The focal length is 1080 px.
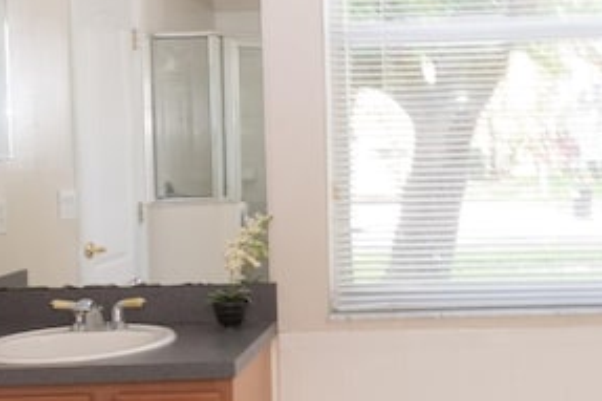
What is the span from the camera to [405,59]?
305 centimetres

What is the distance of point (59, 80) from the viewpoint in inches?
124

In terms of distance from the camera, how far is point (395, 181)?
3.08 m

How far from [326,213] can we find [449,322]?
47 cm

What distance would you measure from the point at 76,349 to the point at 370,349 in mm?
793

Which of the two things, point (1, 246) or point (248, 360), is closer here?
point (248, 360)

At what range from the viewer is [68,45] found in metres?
3.14

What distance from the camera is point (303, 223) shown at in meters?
3.06

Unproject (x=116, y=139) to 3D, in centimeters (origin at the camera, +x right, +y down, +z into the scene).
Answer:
(-52, -17, 313)

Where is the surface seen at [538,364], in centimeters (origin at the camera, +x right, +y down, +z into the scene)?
(66, 46, 299)

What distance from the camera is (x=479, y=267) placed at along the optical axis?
3.06m

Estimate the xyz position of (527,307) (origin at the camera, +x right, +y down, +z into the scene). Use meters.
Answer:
(0.64, 0.30, 3.01)

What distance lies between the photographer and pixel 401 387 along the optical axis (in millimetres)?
3054

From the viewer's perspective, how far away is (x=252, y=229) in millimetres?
3016

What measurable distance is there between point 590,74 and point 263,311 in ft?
3.74

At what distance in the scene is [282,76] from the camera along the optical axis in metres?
3.04

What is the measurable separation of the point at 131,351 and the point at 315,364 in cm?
60

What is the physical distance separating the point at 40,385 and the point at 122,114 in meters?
0.86

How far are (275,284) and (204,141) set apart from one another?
448 millimetres
